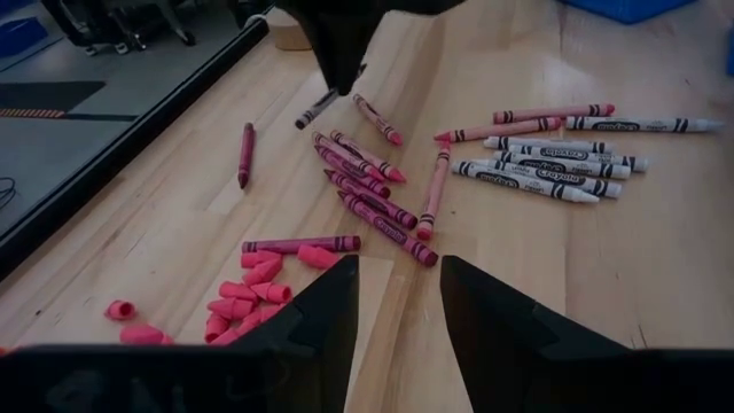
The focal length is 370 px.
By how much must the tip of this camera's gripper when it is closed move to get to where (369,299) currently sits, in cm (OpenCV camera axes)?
(-1.0, 3.1, 9.8)

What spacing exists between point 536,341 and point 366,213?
189mm

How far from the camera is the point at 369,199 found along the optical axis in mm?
254

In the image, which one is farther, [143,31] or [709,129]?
[143,31]

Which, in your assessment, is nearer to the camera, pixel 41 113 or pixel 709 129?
pixel 709 129

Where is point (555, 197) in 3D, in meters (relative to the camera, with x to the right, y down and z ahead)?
(0.117, -0.007, 0.232)

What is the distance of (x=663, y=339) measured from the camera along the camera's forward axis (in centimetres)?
16.6

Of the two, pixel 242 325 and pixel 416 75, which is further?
pixel 416 75

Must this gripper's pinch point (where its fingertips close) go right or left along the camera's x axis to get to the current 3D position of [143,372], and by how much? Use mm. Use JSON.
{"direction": "left", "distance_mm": 31}

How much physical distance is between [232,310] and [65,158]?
251.5cm

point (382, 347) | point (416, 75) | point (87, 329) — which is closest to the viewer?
point (382, 347)

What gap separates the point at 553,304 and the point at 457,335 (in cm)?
11.9

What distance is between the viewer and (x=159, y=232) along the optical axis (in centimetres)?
28.2

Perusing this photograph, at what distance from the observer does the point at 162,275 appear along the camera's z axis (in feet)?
0.82

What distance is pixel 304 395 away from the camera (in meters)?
0.05

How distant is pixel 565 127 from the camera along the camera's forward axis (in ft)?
0.90

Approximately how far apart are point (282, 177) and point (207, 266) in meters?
0.09

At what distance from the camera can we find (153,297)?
0.24m

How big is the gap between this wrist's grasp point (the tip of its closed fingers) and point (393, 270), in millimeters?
110

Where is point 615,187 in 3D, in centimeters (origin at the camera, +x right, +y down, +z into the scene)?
(14.7, -1.3, 22.0)

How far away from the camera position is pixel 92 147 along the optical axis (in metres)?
2.11

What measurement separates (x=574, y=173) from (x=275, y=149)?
235 millimetres

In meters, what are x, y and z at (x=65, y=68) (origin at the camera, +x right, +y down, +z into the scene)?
(-2.641, -1.230, 3.199)

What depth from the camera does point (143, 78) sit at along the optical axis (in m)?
2.69

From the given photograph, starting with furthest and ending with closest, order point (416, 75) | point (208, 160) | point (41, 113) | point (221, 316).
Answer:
point (41, 113)
point (416, 75)
point (208, 160)
point (221, 316)

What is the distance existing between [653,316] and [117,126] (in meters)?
2.69

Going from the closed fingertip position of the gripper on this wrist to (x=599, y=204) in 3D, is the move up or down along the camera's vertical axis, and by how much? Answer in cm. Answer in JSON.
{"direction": "up", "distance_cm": 2.2}
